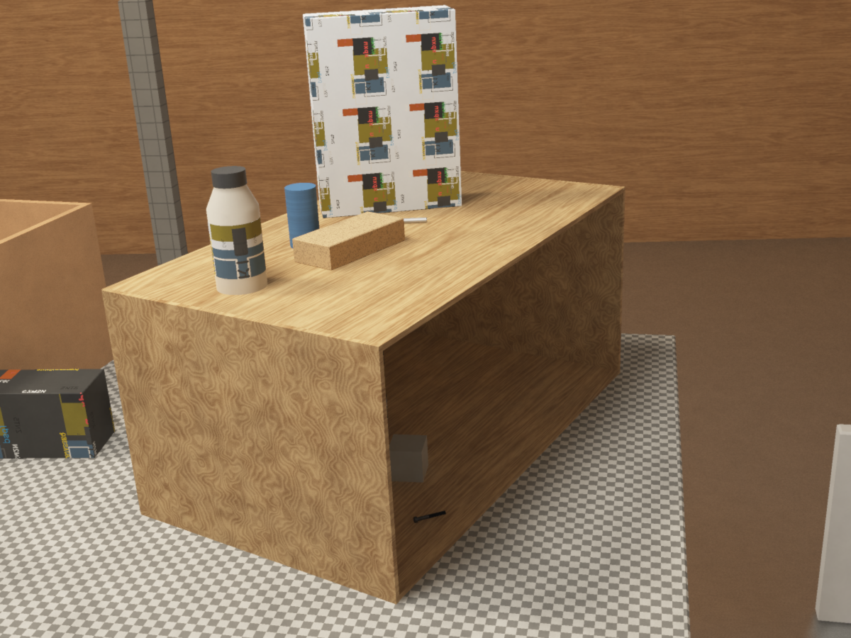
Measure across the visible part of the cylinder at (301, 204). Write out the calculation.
Actual size ≈ 5.1 cm
Edges: (299, 183), (304, 234)
Size in pixels = √((304 - 299)² + (234 - 183)²) = 51 px
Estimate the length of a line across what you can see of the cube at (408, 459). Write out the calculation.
Actual size ≈ 4.9 cm
Edges: (408, 434), (408, 481)
Size in pixels = 481 - 434 = 47 px
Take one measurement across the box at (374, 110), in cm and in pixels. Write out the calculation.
Actual size ≈ 15.9 cm
Edges: (312, 116), (458, 103)
Size in pixels = √((458 - 312)² + (116 - 103)²) = 147 px
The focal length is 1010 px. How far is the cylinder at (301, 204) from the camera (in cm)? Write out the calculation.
Distance = focal length × actual size / size in pixels = 1010 × 5.1 / 51 = 101.0 cm
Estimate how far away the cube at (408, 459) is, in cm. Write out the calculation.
Distance = focal length × actual size / size in pixels = 1010 × 4.9 / 47 = 105.3 cm
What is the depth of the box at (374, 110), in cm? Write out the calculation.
Distance = focal length × actual size / size in pixels = 1010 × 15.9 / 147 = 109.2 cm
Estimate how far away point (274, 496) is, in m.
0.908
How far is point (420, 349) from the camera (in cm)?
136.8
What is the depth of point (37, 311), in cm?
124.1
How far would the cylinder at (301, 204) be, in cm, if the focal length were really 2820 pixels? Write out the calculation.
Distance = focal length × actual size / size in pixels = 2820 × 5.1 / 51 = 282.0 cm
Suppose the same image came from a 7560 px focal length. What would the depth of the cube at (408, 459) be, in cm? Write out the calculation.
Distance = focal length × actual size / size in pixels = 7560 × 4.9 / 47 = 788.2 cm
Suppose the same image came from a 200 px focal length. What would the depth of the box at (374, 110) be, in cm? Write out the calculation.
Distance = focal length × actual size / size in pixels = 200 × 15.9 / 147 = 21.6 cm
